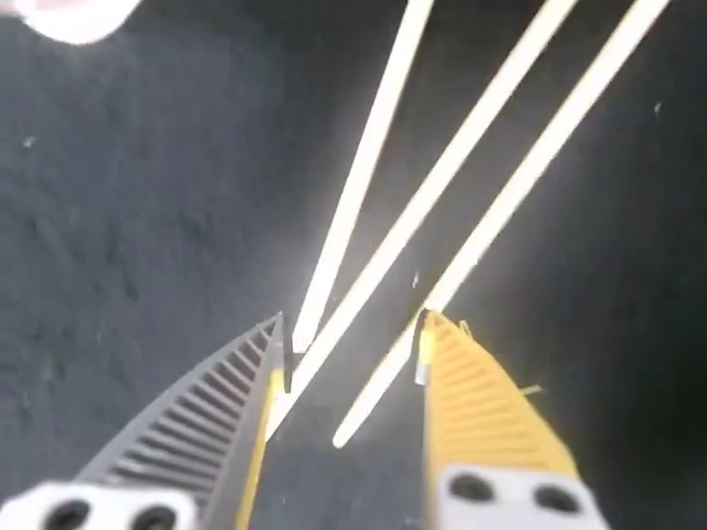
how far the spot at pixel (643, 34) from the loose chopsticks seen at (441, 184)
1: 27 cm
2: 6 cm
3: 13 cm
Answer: 2: 6 cm
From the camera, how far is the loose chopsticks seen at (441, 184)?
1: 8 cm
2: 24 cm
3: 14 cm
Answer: 3: 14 cm
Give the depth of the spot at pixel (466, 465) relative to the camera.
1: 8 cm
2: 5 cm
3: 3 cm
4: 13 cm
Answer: 1: 8 cm
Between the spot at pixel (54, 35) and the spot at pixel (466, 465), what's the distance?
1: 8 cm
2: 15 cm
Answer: 2: 15 cm
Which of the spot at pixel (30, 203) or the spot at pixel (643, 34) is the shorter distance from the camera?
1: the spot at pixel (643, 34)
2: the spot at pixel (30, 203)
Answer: 1: the spot at pixel (643, 34)
